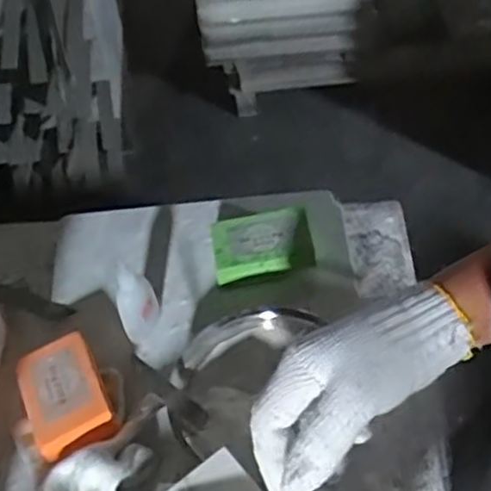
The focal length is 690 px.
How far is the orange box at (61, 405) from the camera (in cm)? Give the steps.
Opposite edges: (40, 347), (85, 446)
Physical size ≈ 8.6 cm
Apparent size = √((85 − 40)² + (446 − 347)²) = 109 px
Depth = focal length × physical size / apparent size = 690 × 8.6 / 109 = 54.4 cm
